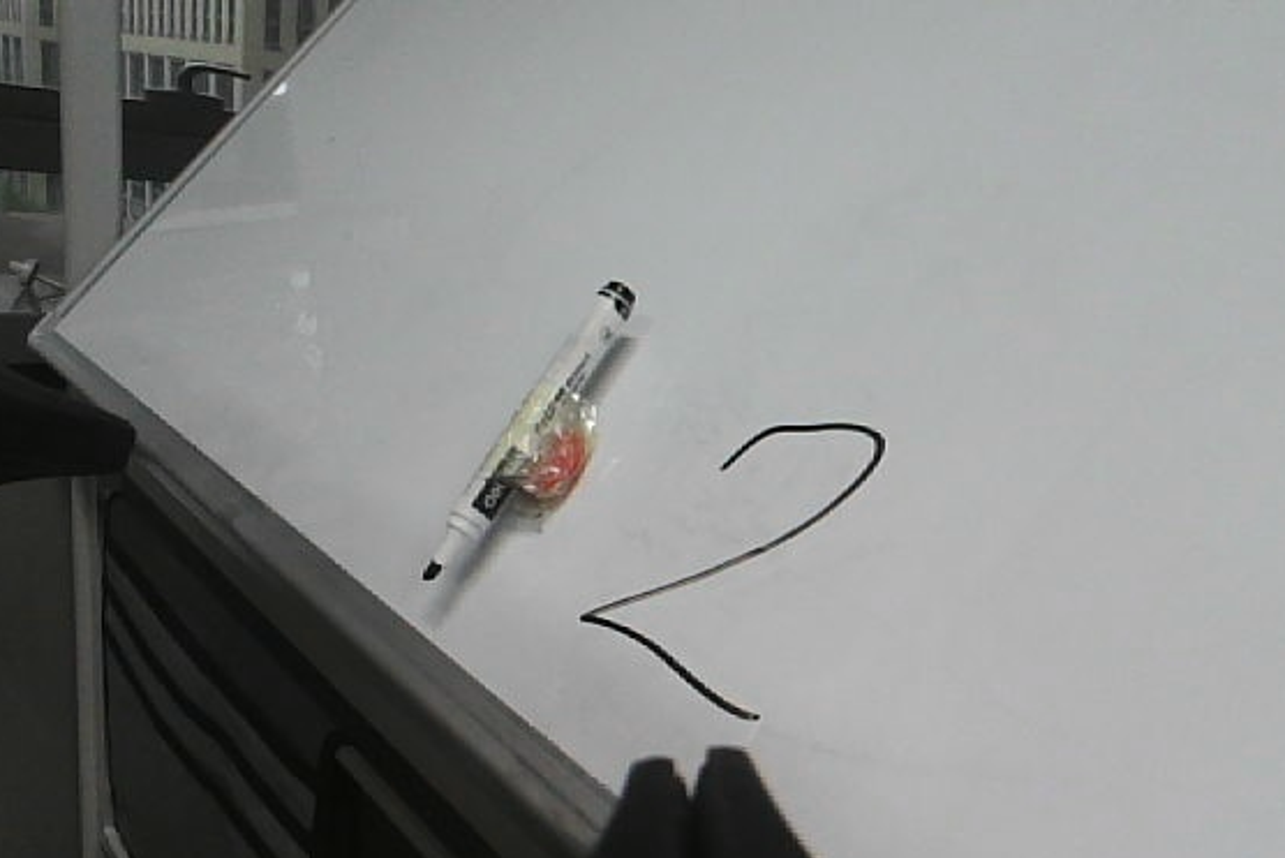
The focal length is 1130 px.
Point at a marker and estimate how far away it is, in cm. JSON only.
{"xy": [581, 357], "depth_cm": 43.6}
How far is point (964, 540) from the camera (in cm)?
33.4
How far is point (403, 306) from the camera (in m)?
0.570
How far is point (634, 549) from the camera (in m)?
0.398
